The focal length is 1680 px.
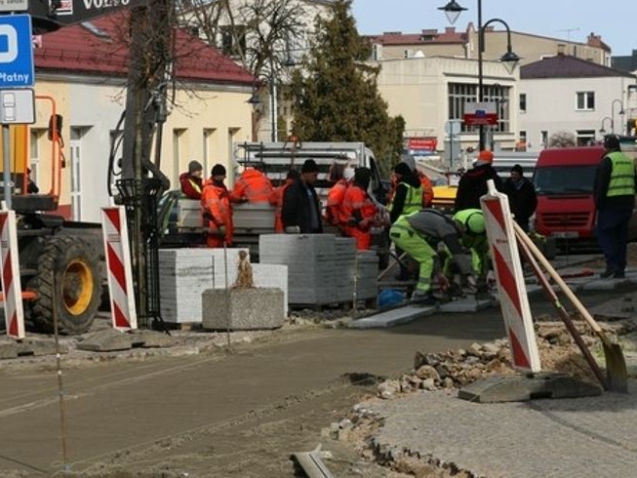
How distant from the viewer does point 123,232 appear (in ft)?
57.4

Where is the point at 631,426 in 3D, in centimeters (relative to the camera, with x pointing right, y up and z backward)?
(194, -116, -1043)

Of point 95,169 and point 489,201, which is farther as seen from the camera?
point 95,169

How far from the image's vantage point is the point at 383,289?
23135 millimetres

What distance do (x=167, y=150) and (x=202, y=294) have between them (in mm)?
29741

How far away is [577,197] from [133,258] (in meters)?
20.5

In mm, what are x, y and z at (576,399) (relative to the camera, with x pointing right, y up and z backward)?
(1785, -1112, -11683)

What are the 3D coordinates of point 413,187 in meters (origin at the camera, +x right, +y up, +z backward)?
(1.39, 0.75, -24.78)

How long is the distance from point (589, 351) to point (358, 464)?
3009 mm

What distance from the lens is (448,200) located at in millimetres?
42285

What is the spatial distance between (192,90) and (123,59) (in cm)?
1003

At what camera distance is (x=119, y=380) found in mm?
14454

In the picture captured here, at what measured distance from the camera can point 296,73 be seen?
7702cm

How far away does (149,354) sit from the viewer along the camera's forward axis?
1634 cm

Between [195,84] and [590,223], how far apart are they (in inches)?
612

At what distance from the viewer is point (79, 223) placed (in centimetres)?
2124

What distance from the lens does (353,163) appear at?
3932 cm

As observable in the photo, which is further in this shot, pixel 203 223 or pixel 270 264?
pixel 203 223

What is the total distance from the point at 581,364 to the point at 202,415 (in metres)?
3.07

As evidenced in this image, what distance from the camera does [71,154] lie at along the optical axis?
1659 inches

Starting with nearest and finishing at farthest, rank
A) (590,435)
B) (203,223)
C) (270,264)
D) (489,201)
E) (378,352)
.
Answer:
(590,435), (489,201), (378,352), (270,264), (203,223)

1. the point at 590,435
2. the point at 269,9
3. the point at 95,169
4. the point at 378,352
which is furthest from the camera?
the point at 269,9

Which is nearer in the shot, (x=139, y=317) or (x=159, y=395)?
(x=159, y=395)
